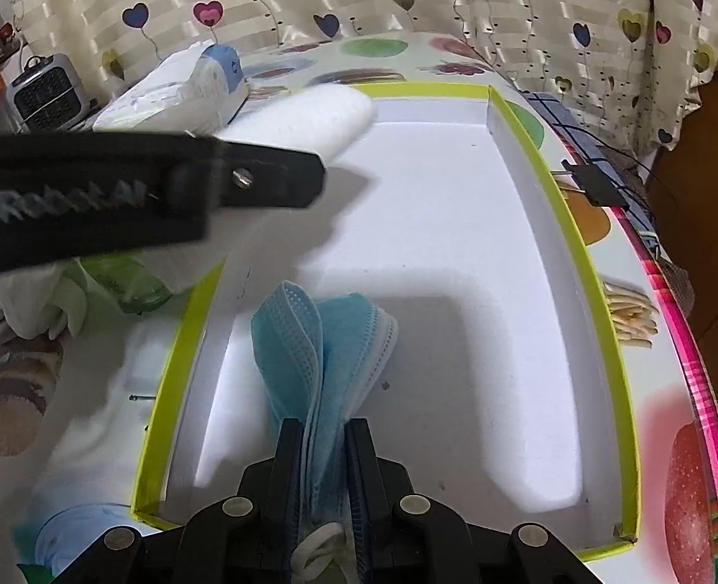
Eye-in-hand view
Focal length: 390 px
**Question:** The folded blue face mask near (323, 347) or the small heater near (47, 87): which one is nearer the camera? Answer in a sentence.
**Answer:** It looks like the folded blue face mask is nearer.

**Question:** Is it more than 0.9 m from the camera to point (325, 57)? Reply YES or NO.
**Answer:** NO.

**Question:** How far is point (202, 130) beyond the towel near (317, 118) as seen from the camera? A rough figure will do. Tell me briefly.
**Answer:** Close to 0.06 m.

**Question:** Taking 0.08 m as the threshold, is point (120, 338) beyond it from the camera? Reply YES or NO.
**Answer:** YES.

